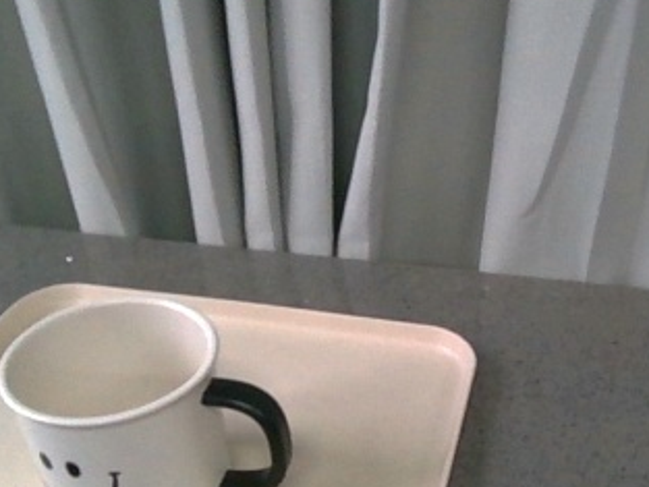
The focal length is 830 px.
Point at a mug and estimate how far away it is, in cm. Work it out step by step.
Location: (127, 417)
Edge pixels: (35, 463), (215, 377)
Size in pixels = √((215 − 35)² + (463 − 377)²) = 199 px
True size ≈ 8.4 cm
Depth = focal length × true size ÷ size in pixels = 830 × 8.4 ÷ 199 = 35.0 cm
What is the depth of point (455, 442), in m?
0.437
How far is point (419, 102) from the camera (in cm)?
54.9
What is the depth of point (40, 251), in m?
0.633
